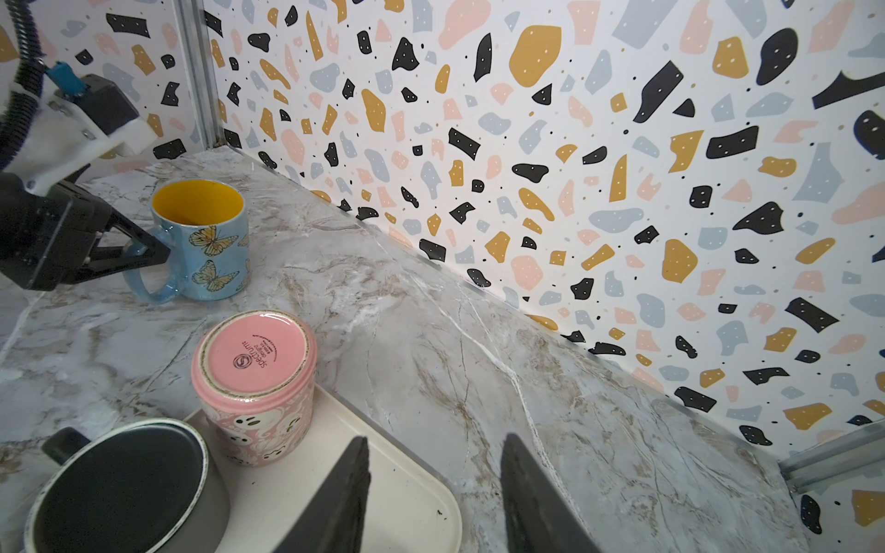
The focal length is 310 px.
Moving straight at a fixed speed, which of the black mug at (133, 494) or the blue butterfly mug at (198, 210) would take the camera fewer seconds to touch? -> The black mug
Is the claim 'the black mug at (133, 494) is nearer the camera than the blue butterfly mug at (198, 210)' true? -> Yes
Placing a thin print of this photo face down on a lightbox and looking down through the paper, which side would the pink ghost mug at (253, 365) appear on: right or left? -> Right
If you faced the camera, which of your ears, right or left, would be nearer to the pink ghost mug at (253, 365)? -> Right
